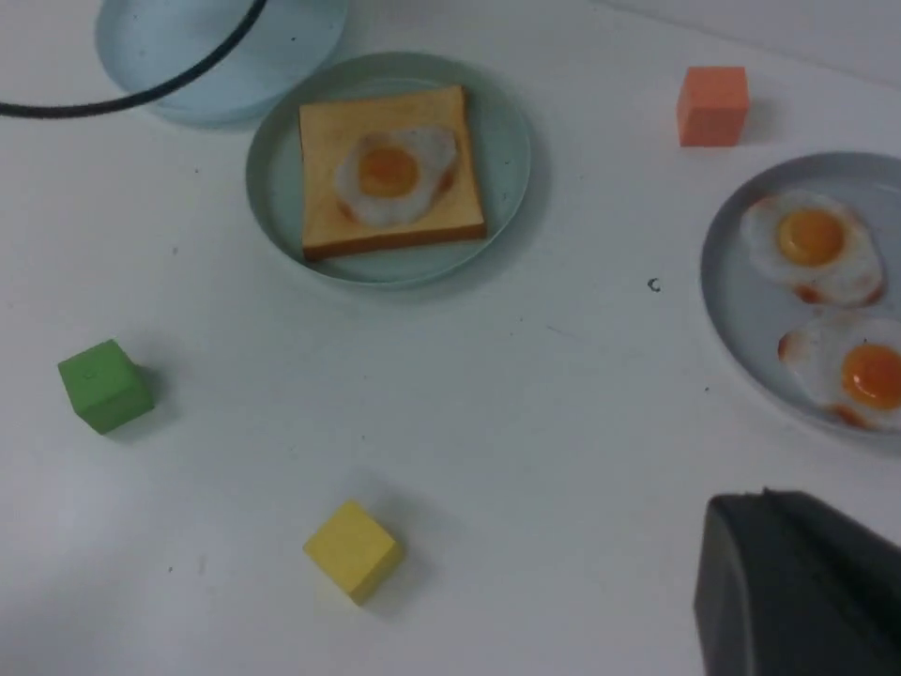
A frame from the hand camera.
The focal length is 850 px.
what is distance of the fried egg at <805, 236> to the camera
~51.5cm
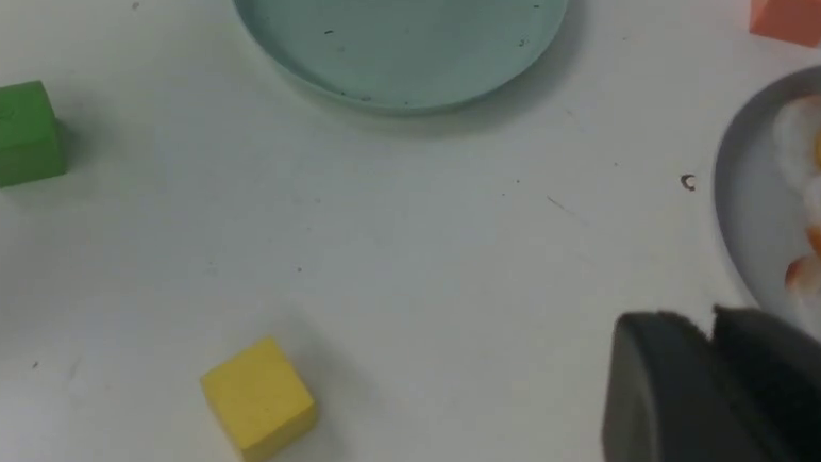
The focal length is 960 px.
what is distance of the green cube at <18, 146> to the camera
~45.3cm
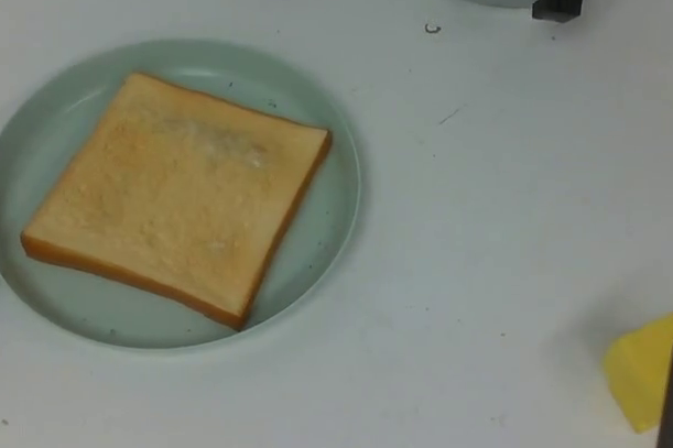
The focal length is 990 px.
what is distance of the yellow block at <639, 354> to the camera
~44.1cm
